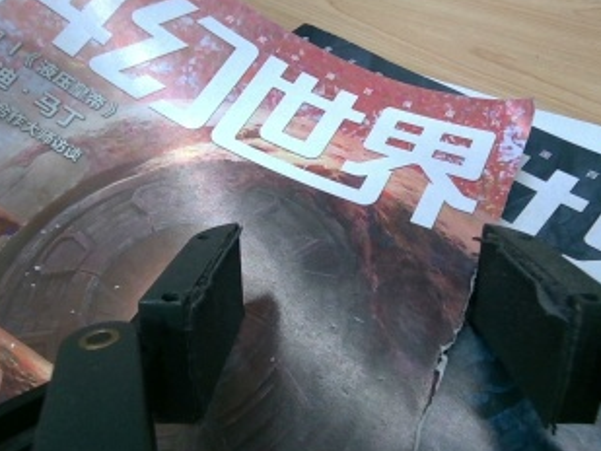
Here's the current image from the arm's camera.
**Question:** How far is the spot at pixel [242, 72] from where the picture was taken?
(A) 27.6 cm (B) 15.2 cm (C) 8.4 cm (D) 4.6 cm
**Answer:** B

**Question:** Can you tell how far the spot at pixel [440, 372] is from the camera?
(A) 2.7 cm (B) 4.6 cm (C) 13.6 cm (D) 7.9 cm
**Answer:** D

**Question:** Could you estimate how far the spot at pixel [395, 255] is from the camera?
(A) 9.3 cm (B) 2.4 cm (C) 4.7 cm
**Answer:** A

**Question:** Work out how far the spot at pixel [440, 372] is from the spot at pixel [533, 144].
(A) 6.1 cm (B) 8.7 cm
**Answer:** B

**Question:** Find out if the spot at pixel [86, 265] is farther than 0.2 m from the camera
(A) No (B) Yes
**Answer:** A

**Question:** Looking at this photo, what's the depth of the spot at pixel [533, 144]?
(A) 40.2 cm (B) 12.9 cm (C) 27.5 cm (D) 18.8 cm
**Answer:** B

